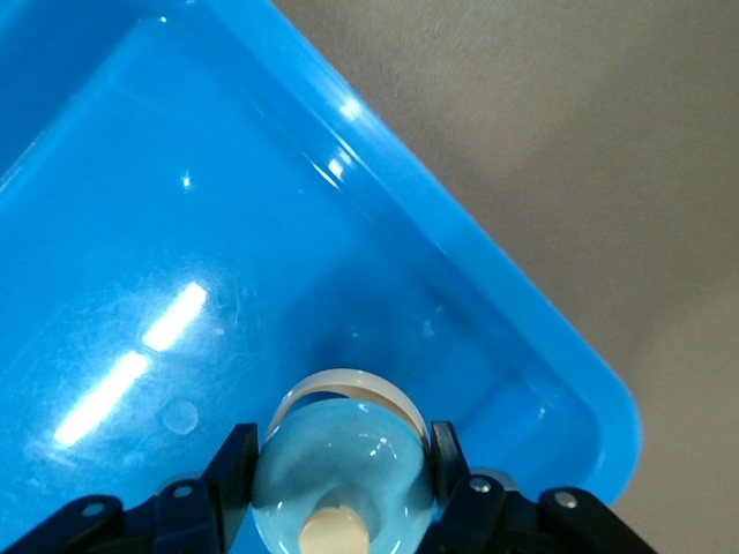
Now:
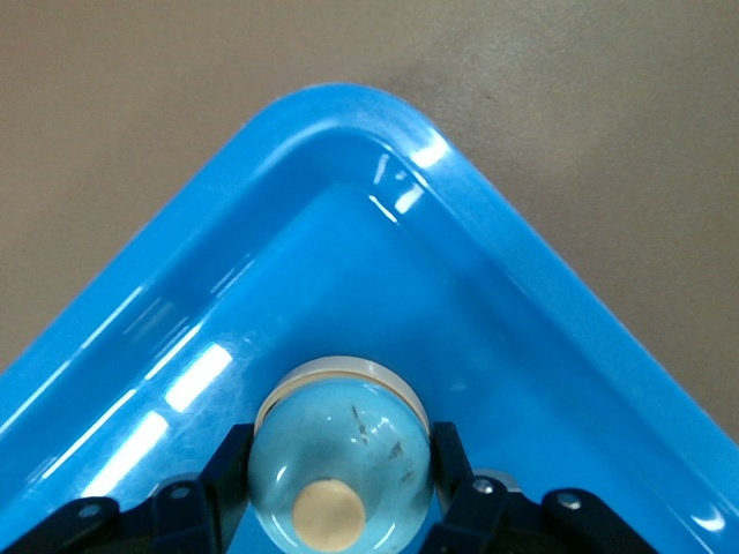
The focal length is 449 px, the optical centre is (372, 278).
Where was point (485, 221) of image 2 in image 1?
[261, 35]
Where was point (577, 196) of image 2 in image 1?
[388, 33]
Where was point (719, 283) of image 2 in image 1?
[523, 121]
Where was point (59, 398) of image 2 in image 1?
out of view
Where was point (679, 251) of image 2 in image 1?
[486, 89]
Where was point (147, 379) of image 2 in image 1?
out of view
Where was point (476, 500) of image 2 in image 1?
on the gripper
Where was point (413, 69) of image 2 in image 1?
out of view
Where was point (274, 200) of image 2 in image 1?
[65, 21]
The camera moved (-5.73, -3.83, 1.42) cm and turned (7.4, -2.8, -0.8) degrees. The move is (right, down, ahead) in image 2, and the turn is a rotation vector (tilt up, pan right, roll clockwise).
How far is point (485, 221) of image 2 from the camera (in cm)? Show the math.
Same point in image 1: (261, 35)
Lens distortion: small
Without the rotation = (261, 35) rotated by (-7.4, 2.8, 0.8) degrees = (293, 106)
Shift in x = 293 - 485 = -192 px
Pixels from centre = 293 - 372 = -79 px
Depth = (focal length · move right - pixels from centre · move ahead) / shift = (449 · (-5.73) - (-79) · 1.42) / (-192) = (-2572.77 - (-112.18)) / (-192) = -2460.59 / (-192) = 12.8 cm
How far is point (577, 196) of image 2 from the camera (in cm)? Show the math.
Same point in image 1: (388, 33)
Lens distortion: small
Without the rotation = (388, 33) rotated by (-7.4, 2.8, 0.8) degrees = (411, 103)
Shift in x = 411 - 577 = -166 px
Pixels from centre = 411 - 372 = 39 px
Depth = (focal length · move right - pixels from centre · move ahead) / shift = (449 · (-5.73) - 39 · 1.42) / (-166) = (-2572.77 - 55.38) / (-166) = -2628.15 / (-166) = 15.8 cm
